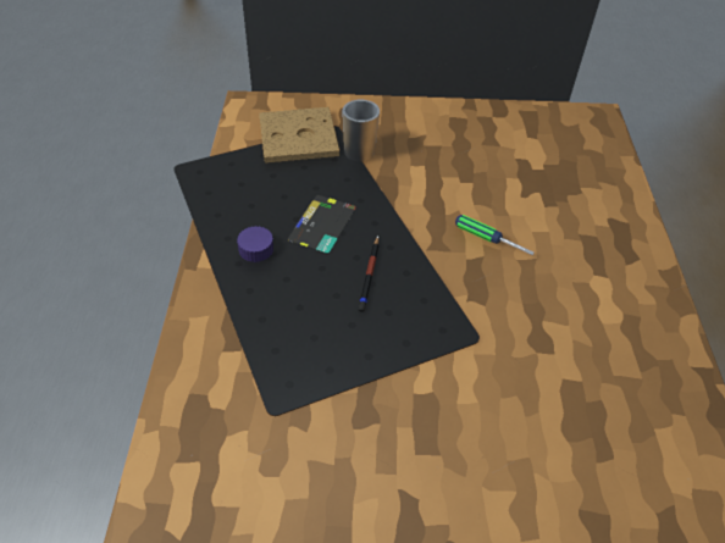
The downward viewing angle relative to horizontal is 49 degrees.
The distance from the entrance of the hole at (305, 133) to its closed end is 0.7 cm.
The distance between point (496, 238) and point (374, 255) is 14.7 cm.
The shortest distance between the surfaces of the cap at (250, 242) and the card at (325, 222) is 1.9 cm.
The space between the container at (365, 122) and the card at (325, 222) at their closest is 8.1 cm.
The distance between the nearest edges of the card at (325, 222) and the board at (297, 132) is 7.4 cm.
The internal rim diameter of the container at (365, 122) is 4.1 cm.
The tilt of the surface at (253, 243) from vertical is 90 degrees.
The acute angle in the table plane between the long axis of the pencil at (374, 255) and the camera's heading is 8 degrees.
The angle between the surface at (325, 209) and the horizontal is 0 degrees.
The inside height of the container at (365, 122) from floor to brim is 6.1 cm.
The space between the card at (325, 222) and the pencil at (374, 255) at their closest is 4.4 cm.
